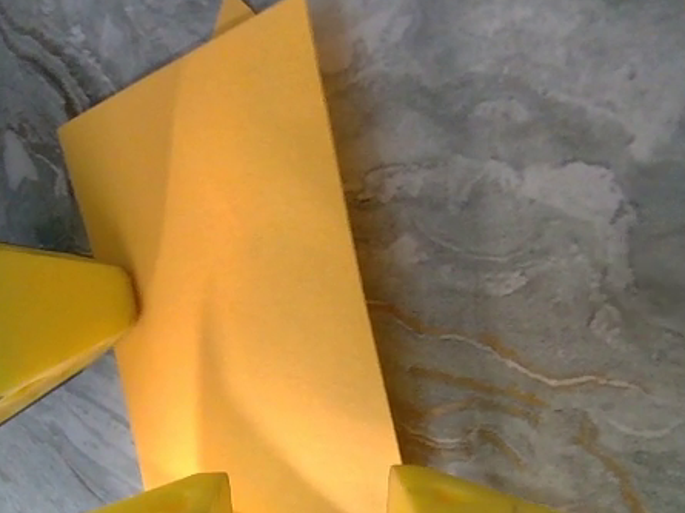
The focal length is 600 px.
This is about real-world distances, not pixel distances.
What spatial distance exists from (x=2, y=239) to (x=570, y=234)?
0.625 ft

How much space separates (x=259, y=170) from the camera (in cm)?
11.0

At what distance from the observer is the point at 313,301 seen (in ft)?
0.357

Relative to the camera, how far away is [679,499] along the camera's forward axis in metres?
0.080

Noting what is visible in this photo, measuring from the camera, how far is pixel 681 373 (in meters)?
0.076

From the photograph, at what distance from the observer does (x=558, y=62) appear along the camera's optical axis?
0.252ft

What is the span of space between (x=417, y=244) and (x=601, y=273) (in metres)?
0.027

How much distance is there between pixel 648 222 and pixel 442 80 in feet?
0.109

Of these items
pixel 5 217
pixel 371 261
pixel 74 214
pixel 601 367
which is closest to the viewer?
pixel 601 367

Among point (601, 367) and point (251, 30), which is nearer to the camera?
point (601, 367)

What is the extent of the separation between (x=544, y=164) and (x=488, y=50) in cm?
1.7

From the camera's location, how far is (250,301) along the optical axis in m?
0.120

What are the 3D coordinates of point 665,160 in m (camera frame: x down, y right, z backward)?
(-0.011, 0.037, -0.072)

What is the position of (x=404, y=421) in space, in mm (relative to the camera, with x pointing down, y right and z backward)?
(29, 11, -106)

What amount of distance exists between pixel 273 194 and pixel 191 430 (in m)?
0.068

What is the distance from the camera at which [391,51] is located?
0.091 m

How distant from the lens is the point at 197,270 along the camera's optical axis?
0.422 feet

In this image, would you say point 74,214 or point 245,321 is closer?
point 245,321

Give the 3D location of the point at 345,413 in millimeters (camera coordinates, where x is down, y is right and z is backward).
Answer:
(29, 0, -110)

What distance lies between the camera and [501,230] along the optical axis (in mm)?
87

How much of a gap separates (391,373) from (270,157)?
4.4cm

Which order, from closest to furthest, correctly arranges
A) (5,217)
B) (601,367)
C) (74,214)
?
(601,367) < (74,214) < (5,217)
